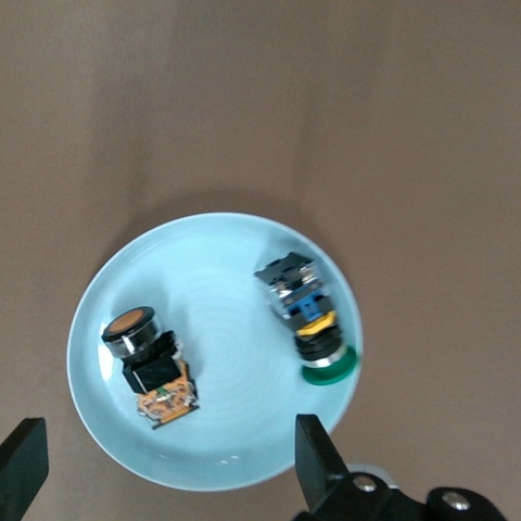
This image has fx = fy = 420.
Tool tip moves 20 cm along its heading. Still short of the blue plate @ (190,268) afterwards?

No

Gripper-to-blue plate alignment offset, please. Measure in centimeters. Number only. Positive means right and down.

(0, -5)

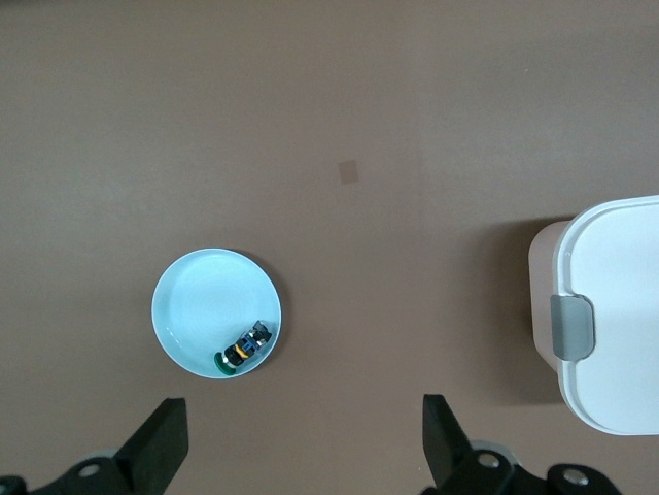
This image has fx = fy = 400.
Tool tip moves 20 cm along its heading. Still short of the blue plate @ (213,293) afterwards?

Yes

